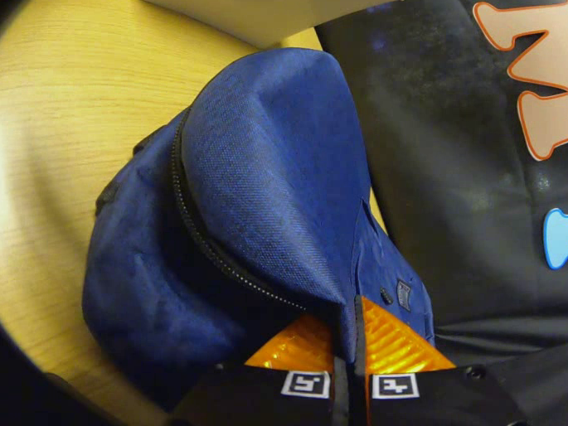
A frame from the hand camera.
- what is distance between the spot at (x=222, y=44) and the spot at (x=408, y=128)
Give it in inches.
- roughly 15.3 in
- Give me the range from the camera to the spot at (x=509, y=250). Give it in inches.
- roughly 15.8 in
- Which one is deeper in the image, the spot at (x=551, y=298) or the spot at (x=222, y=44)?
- the spot at (x=551, y=298)
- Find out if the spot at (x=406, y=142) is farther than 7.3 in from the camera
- yes
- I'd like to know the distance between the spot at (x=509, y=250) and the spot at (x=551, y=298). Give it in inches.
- roughly 8.9 in
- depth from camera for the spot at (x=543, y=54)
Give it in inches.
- roughly 8.4 in
